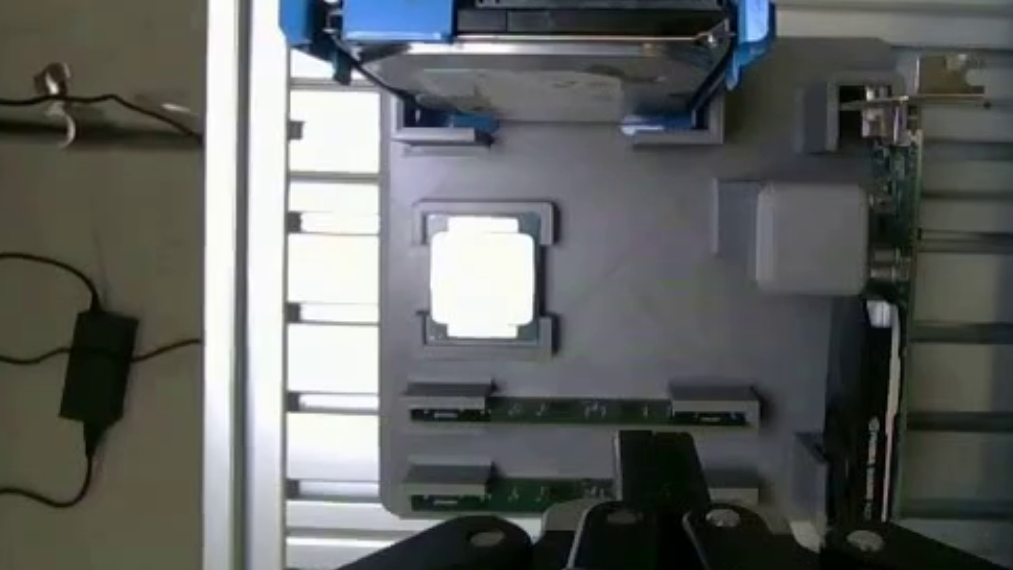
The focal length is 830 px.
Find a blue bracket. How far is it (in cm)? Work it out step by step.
Pixel: (397, 1)
Opposite edges: (341, 0), (458, 0)
Apparent size = 458 - 341 = 117 px
True size: about 2.8 cm
Depth = focal length * true size / apparent size = 830 * 2.8 / 117 = 19.9 cm
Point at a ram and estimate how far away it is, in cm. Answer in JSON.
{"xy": [519, 495], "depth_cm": 35.0}
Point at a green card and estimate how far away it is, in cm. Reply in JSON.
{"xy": [894, 199], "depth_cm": 27.8}
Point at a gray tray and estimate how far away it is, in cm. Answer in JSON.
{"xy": [615, 182], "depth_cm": 34.6}
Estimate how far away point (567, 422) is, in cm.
35.2
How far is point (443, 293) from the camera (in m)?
0.336
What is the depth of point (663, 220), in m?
0.346
